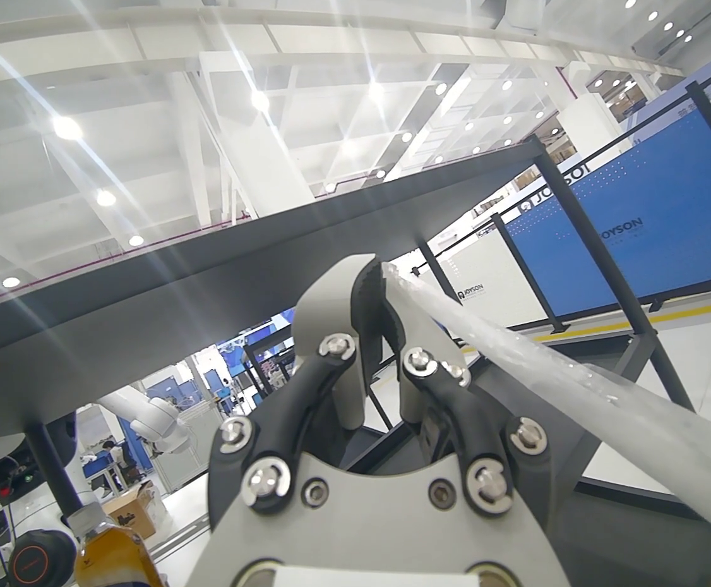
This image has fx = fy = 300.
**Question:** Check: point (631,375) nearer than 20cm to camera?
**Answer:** no

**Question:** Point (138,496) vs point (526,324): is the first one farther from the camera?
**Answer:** no

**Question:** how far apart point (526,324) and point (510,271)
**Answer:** Roughly 53cm in a straight line.

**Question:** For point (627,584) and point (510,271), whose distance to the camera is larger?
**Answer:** That would be point (510,271).

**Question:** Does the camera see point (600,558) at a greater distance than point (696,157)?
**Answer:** no

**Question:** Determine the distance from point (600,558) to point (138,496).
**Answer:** ~157cm

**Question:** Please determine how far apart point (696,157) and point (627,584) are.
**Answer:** Straight line: 209cm.

